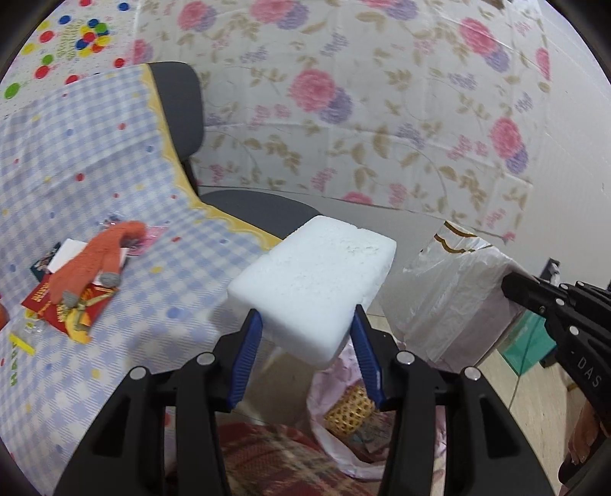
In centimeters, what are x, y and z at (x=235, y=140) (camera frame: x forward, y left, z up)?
(55.4, 18.4, 31.3)

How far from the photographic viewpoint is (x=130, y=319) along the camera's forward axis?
0.185 meters

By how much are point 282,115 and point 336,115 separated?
12.9cm

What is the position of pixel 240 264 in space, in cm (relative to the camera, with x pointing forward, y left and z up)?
(26.9, 7.6, -0.8)

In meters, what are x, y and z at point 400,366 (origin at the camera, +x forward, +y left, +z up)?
(0.071, -0.033, -0.037)

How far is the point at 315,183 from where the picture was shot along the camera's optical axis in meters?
0.581

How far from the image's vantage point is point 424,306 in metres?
0.174

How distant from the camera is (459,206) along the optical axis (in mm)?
512

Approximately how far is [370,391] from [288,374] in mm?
628

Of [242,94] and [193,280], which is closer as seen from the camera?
[193,280]

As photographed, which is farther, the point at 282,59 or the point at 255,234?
the point at 282,59

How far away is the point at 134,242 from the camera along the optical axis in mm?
288

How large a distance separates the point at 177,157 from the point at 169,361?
16.77 inches

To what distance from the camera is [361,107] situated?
443mm

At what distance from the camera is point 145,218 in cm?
37.0

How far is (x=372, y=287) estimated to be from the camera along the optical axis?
0.131m

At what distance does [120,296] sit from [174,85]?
45.7 centimetres

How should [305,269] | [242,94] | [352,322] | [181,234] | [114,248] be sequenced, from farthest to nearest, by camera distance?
[242,94]
[181,234]
[114,248]
[305,269]
[352,322]

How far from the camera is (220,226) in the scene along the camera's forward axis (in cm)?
34.5

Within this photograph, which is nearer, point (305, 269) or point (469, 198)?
point (305, 269)

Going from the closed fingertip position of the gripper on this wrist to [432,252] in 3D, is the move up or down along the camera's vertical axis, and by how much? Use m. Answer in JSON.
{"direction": "up", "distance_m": 0.040}

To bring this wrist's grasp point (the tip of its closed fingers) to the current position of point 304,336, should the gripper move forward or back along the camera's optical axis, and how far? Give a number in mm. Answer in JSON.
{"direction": "back", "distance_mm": 27}

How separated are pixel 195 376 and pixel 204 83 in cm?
69.1

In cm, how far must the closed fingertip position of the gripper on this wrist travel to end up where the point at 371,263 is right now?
5.3

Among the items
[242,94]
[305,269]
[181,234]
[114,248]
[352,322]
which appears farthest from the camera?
[242,94]

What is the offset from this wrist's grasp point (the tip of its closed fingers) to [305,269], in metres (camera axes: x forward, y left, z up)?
(0.003, -0.001, 0.028)

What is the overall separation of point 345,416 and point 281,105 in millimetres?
737
